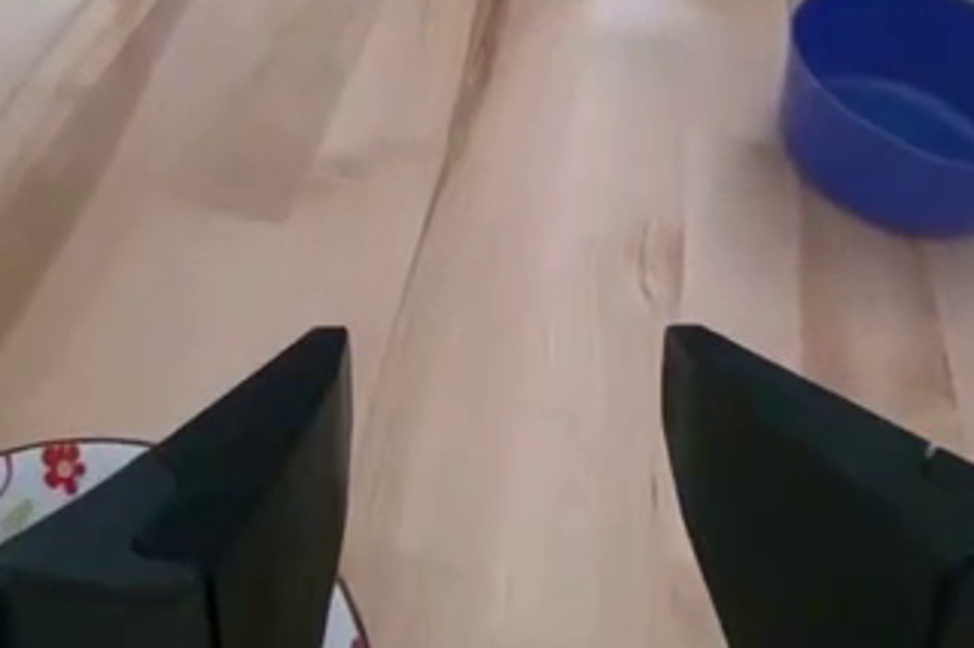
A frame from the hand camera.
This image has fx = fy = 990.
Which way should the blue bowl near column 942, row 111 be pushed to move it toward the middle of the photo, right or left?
left

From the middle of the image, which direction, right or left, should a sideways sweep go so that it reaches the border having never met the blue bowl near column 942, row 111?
left

